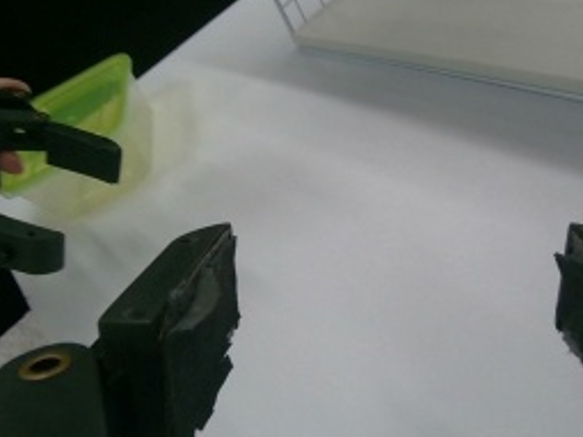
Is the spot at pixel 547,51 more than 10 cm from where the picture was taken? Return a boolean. True
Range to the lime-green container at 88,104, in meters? Roughly 0.475 m.
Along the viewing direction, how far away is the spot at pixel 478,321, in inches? The camera is 7.9 in from the spot at pixel 478,321.
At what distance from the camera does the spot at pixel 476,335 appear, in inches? 7.8 in.
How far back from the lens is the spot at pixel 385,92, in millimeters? Close to 337 mm.
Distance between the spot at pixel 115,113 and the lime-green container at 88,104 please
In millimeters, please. Roughly 101 mm in a straight line.
